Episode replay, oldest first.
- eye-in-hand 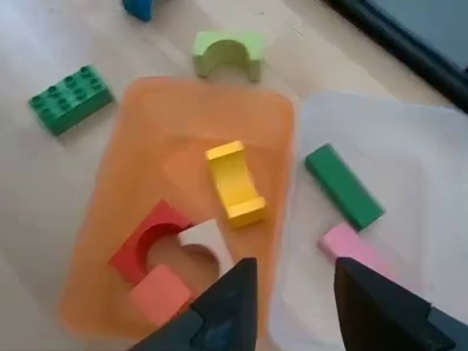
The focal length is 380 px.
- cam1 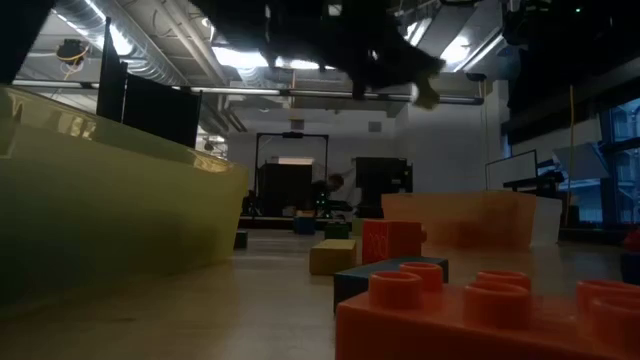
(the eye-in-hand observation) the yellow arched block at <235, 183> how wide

The true width of the yellow arched block at <235, 183> is 31 mm.

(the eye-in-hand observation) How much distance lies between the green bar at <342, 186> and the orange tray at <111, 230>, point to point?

The green bar at <342, 186> and the orange tray at <111, 230> are 187 mm apart.

